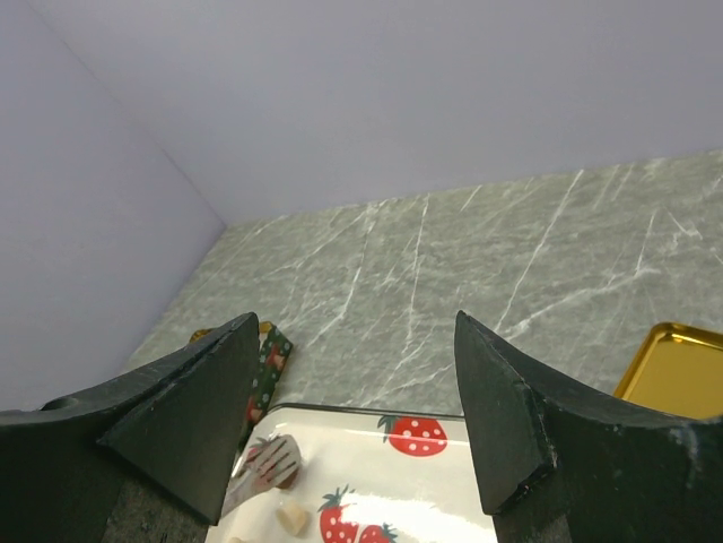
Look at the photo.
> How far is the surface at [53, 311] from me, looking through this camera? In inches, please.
30.3 in.
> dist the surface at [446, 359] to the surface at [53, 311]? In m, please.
0.692 m.
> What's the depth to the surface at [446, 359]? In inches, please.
20.3 in.
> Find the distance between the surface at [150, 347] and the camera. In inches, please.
33.4 in.
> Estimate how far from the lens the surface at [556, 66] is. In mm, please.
544 mm.
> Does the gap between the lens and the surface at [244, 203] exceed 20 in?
Yes.
